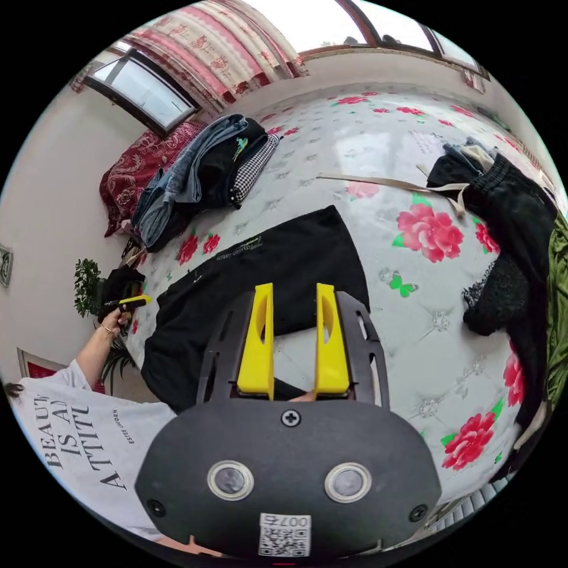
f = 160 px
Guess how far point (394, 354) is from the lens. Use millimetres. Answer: 236 millimetres
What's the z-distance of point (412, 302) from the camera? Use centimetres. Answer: 24.7 centimetres
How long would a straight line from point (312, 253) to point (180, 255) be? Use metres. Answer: 0.612 metres
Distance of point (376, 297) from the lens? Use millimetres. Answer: 279 millimetres
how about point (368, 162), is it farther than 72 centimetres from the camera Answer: no
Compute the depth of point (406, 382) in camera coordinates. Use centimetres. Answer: 21.1 centimetres
